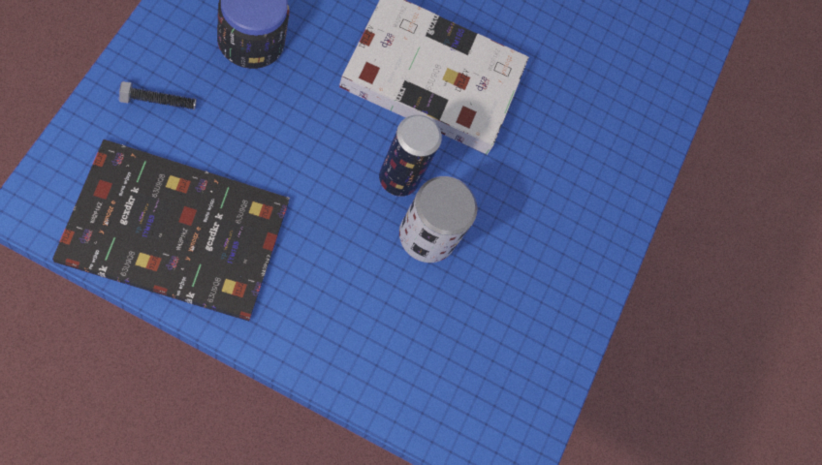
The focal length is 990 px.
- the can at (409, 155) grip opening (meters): 0.05
